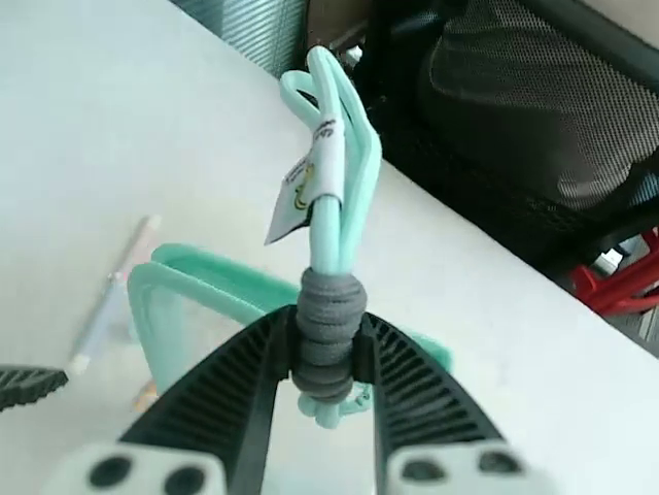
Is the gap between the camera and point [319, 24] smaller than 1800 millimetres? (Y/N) Y.
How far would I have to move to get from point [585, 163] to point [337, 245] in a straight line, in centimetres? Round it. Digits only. 56
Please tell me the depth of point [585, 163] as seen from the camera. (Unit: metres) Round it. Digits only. 0.59
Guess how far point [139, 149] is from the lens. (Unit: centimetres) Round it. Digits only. 43
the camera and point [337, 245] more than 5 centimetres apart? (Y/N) Y.
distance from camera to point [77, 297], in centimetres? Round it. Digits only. 36
